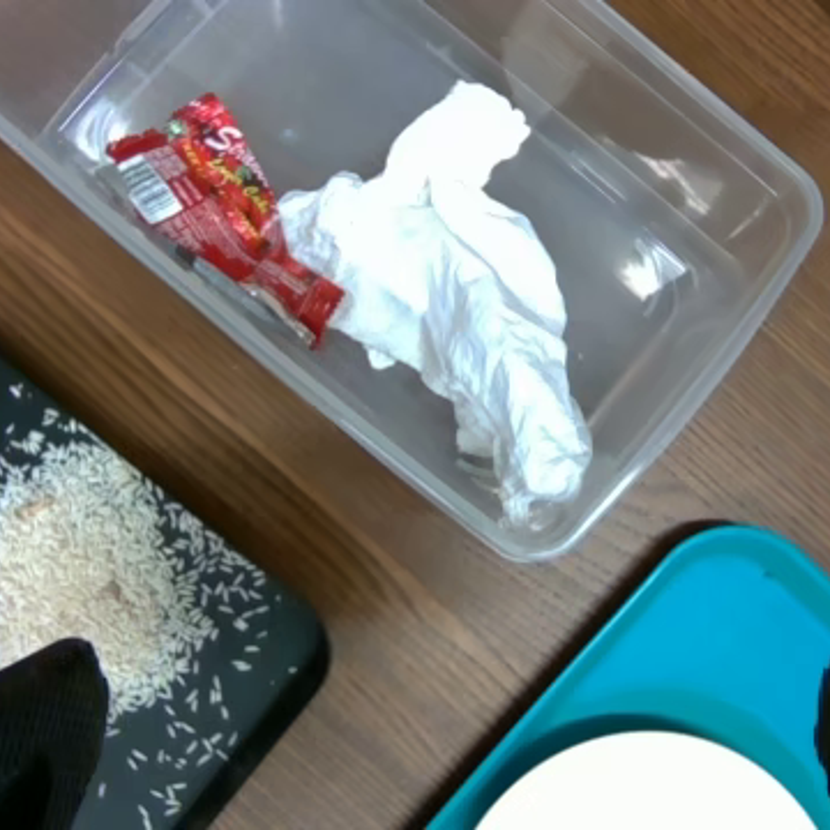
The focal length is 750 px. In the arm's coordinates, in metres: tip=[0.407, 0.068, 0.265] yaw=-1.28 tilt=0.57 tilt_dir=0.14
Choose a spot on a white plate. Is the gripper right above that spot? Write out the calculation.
White plate: at (635, 780)
Where the gripper would land: (406, 547)
Offset right in the picture ≈ 0.111 m
Offset up in the picture ≈ -0.110 m
Picture right, in the arm's axes = (cos(yaw), sin(yaw)) = (cos(-1.28), sin(-1.28)) = (0.287, -0.958)
Picture up, in the arm's axes = (-sin(yaw), cos(yaw)) = (0.958, 0.287)
Move = offset right · picture right + offset up · picture up = 0.111 · (0.287, -0.958) + (-0.110) · (0.958, 0.287) = (-0.074, -0.138) m
Goal = tip + move = (0.407, 0.068) + (-0.074, -0.138) = (0.333, -0.070) m
Distance to move = √((-0.074)² + (-0.138)²) = 0.157 m
Lined up (within 0.02 m)? 0.157 ≥ 0.02, so no
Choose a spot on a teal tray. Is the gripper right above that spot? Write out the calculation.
Teal tray: at (702, 665)
Where the gripper would land: (406, 547)
Offset right in the picture ≈ 0.147 m
Offset up in the picture ≈ -0.057 m
Picture right, in the arm's axes = (cos(yaw), sin(yaw)) = (cos(-1.28), sin(-1.28)) = (0.287, -0.958)
Picture up, in the arm's axes = (-sin(yaw), cos(yaw)) = (0.958, 0.287)
Move = offset right · picture right + offset up · picture up = 0.147 · (0.287, -0.958) + (-0.057) · (0.958, 0.287) = (-0.012, -0.157) m
Goal = tip + move = (0.407, 0.068) + (-0.012, -0.157) = (0.395, -0.089) m
Distance to move = √((-0.012)² + (-0.157)²) = 0.157 m
Lined up (within 0.02 m)? 0.157 ≥ 0.02, so no
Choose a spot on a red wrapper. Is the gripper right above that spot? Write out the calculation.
Red wrapper: at (199, 192)
Where the gripper would land: (406, 547)
Offset right in the picture ≈ -0.101 m
Offset up in the picture ≈ 0.164 m
Picture right, in the arm's axes = (cos(yaw), sin(yaw)) = (cos(-1.28), sin(-1.28)) = (0.287, -0.958)
Picture up, in the arm's axes = (-sin(yaw), cos(yaw)) = (0.958, 0.287)
Move = offset right · picture right + offset up · picture up = -0.101 · (0.287, -0.958) + 0.164 · (0.958, 0.287) = (0.128, 0.144) m
Goal = tip + move = (0.407, 0.068) + (0.128, 0.144) = (0.535, 0.212) m
Distance to move = √(0.128² + 0.144²) = 0.193 m
Lined up (within 0.02 m)? 0.193 ≥ 0.02, so no
